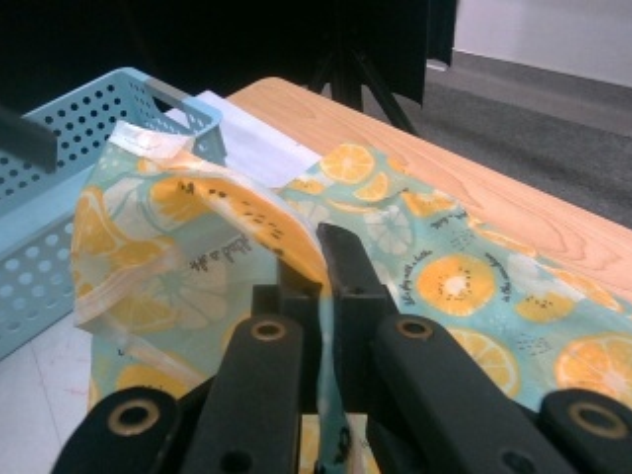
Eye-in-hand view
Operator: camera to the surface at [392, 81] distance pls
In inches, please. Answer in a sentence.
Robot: Relative to the camera, the surface at [392, 81] sits at a depth of 54.0 inches.
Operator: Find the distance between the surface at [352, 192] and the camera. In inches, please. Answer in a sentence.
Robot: Seen from the camera, the surface at [352, 192] lies at a depth of 14.2 inches.
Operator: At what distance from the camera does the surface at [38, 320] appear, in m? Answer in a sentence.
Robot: The surface at [38, 320] is at a depth of 0.305 metres.
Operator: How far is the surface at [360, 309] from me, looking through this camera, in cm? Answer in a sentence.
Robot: Along the camera's viewing axis, the surface at [360, 309] is 7.8 centimetres out.
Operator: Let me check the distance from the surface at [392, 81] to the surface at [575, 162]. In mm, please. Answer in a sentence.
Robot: Between the surface at [392, 81] and the surface at [575, 162], the distance is 573 millimetres.
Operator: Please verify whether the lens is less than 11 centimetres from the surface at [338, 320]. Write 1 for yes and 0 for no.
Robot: 1
